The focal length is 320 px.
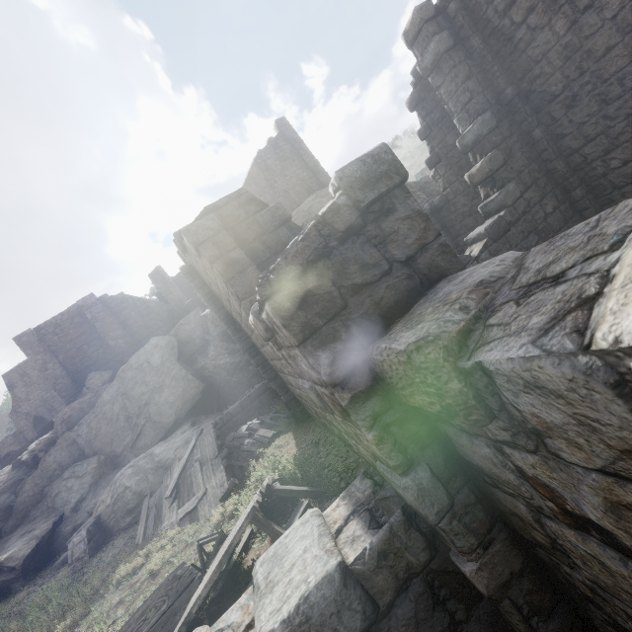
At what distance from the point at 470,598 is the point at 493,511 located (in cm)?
81

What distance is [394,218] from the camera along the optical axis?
2133 mm

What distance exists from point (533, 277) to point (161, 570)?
9.70 meters

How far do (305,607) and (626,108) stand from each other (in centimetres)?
1099

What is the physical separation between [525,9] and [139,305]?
27.8m

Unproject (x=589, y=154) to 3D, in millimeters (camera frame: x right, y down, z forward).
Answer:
(7108, -4203, 8227)

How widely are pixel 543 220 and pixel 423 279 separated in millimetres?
8824

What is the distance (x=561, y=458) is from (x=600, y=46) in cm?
1018

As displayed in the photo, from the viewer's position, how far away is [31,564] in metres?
14.4

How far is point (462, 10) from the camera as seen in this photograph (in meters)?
8.37

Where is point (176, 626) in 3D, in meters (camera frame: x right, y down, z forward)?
(-2.20, 4.90, 4.98)

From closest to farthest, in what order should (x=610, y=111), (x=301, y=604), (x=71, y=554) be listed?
(x=301, y=604) < (x=610, y=111) < (x=71, y=554)

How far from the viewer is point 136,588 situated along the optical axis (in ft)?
23.9

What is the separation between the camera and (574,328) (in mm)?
823

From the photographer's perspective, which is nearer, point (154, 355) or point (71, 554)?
point (71, 554)

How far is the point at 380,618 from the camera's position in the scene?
2.08 meters

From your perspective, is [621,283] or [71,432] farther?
[71,432]

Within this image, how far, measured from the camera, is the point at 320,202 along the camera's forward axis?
89.1 ft

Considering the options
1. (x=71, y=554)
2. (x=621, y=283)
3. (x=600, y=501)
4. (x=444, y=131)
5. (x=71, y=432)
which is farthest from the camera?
(x=71, y=432)

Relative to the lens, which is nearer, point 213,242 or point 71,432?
point 213,242

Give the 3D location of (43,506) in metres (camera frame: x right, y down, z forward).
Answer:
(-15.83, 11.06, 18.39)

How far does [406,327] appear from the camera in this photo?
1.65 meters

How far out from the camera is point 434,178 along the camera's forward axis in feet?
40.8
